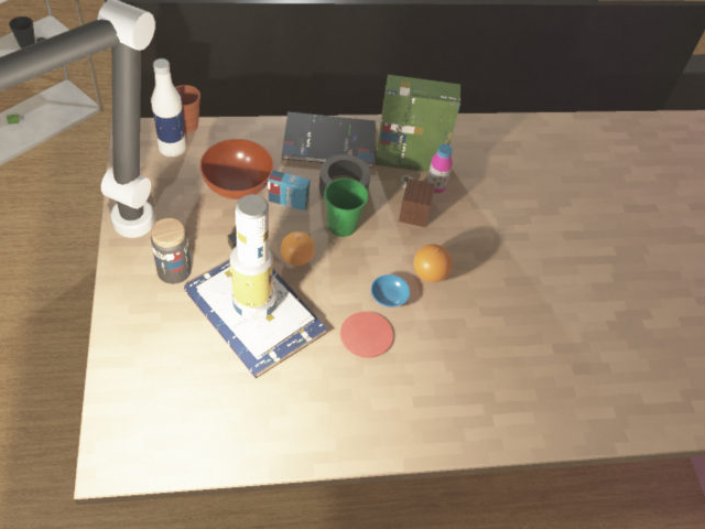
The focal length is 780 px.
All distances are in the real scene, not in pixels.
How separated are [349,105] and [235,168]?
557mm

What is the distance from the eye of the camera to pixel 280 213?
5.429ft

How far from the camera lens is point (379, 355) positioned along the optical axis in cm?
146.7

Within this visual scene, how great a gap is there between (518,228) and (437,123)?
284 mm

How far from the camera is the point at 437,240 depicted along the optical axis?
1.65 m

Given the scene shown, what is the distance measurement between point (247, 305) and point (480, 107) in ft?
3.61

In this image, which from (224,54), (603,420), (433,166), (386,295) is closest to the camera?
(603,420)

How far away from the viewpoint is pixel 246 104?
2110mm

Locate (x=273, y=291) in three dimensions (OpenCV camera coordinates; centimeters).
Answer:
(-14.6, 5.0, 145.5)

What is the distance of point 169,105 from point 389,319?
63.1cm

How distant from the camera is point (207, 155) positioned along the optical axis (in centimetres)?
166.7

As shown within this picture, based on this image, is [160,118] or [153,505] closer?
[160,118]

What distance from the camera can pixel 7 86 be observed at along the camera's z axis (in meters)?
1.26

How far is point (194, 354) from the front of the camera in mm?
1436

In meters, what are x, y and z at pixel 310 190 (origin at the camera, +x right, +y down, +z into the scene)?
(-0.092, -0.161, 1.701)

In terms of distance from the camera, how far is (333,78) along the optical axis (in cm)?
207.4

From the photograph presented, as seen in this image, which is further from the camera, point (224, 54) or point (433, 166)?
point (224, 54)
